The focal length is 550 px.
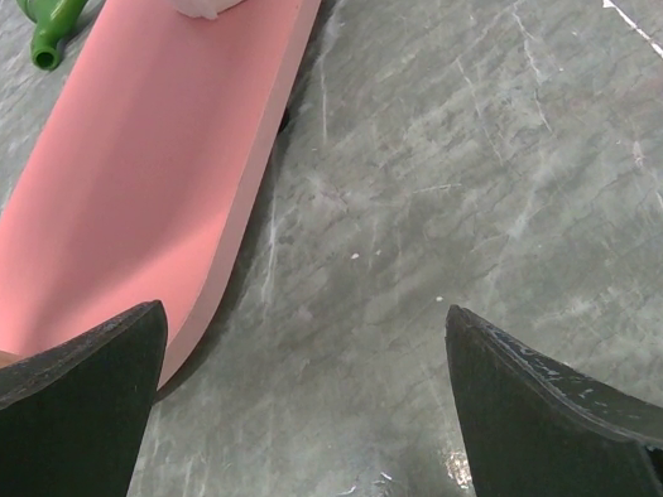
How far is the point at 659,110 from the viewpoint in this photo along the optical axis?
0.212 metres

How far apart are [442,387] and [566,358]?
45 mm

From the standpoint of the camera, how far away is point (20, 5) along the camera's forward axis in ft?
1.492

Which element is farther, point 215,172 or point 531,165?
point 215,172

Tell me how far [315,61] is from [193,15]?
3.20 inches

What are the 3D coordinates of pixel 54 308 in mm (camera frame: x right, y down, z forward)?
(-142, 31, 276)

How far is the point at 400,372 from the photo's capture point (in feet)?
0.703

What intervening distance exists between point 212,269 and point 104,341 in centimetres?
13.4

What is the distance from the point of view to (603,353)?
186mm

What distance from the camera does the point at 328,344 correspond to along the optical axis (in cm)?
23.3

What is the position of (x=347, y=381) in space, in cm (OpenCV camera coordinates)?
(0.7, 5.4, 22.2)

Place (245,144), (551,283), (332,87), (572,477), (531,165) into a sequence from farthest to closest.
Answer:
1. (332,87)
2. (245,144)
3. (531,165)
4. (551,283)
5. (572,477)

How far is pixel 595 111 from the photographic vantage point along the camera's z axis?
8.78 inches

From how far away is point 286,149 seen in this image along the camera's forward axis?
291 millimetres

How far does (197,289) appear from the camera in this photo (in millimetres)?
239

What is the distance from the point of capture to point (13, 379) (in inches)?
3.54

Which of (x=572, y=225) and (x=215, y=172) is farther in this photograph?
(x=215, y=172)

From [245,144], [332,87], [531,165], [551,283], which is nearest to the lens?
[551,283]

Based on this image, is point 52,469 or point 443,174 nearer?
point 52,469

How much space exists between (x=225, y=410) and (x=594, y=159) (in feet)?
0.614

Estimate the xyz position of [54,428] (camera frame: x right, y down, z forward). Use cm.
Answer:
(-4.6, 3.0, 8.9)

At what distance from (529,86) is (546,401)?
0.631ft

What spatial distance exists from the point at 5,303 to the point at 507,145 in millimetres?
272
